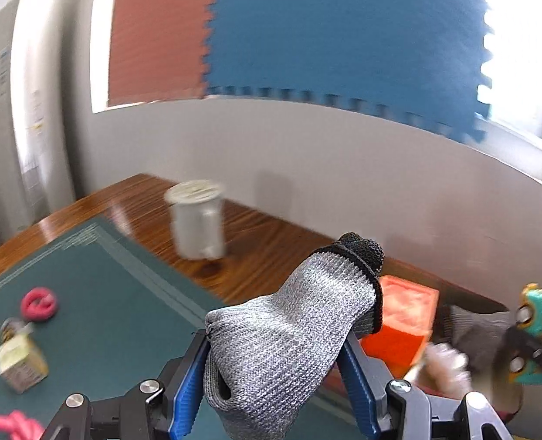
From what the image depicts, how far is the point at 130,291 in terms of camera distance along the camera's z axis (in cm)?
32.3

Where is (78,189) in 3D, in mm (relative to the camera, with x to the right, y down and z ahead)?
(-1068, -216, 1217)

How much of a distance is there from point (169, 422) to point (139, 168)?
86.6cm

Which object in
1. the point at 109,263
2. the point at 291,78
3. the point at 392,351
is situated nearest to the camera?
the point at 392,351

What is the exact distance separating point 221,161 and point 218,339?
0.516m

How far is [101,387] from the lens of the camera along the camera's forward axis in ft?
0.641

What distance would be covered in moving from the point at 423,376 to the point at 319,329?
0.671 feet

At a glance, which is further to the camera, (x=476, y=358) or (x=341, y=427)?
(x=476, y=358)

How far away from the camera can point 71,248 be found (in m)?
0.410

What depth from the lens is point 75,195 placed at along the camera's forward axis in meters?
1.174

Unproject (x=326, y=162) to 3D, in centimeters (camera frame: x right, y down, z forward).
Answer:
(8.9, -9.6, 42.5)

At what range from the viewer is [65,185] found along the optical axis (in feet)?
3.500

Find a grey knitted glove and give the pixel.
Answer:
(285, 349)

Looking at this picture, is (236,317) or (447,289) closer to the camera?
(236,317)

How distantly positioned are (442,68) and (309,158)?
0.880 feet

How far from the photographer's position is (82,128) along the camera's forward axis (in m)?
1.006

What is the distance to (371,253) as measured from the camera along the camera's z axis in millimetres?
120

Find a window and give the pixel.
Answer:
(524, 101)

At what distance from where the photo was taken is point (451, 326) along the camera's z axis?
23.6 cm
